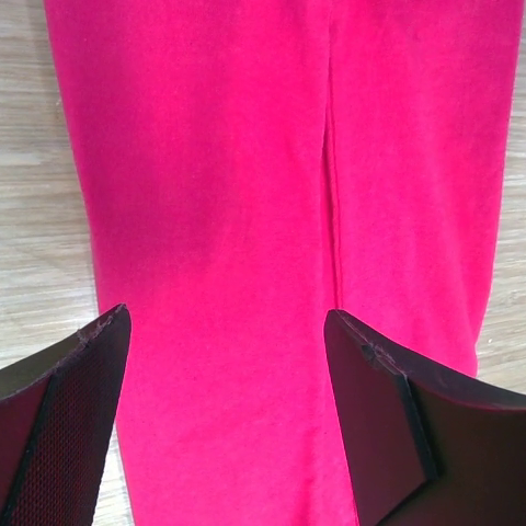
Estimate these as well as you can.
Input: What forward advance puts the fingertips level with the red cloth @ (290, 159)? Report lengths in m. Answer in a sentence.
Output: The forward offset of the red cloth @ (290, 159) from the gripper's fingertips along the approach axis is 0.086 metres.
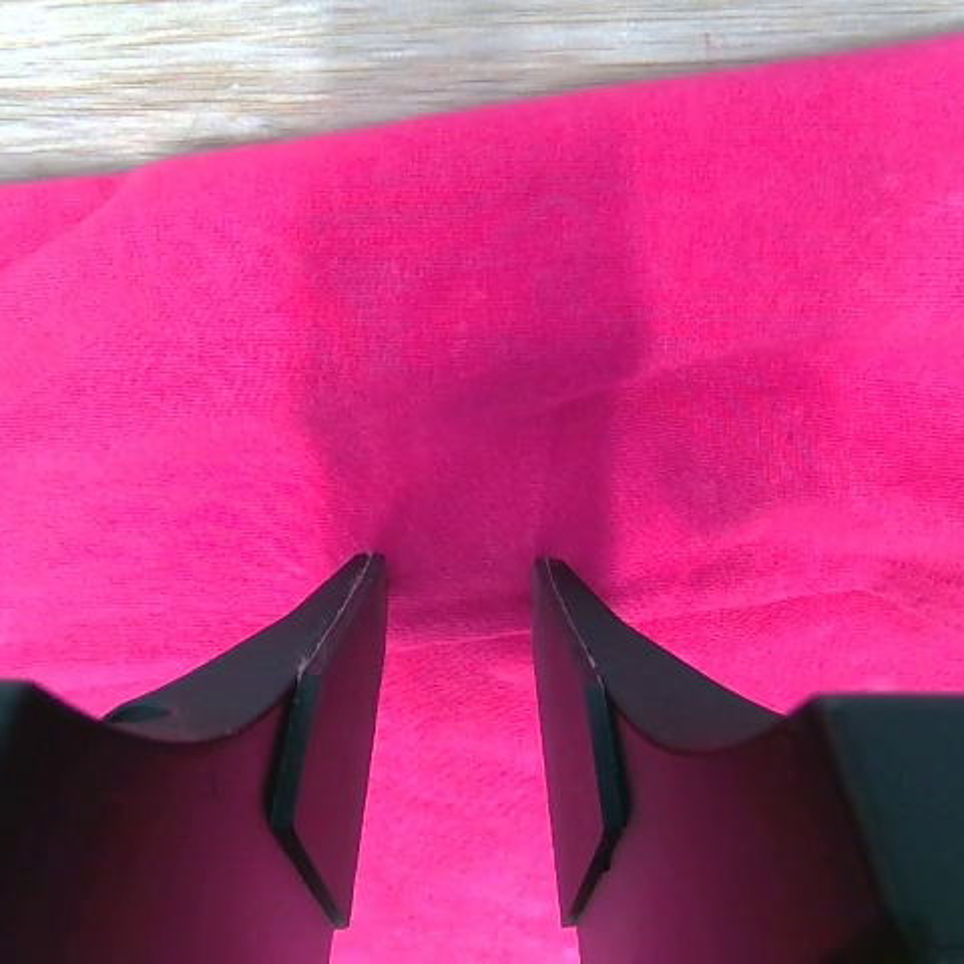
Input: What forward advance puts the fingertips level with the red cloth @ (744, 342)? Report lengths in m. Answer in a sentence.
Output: The forward offset of the red cloth @ (744, 342) from the gripper's fingertips along the approach axis is 0.021 metres.
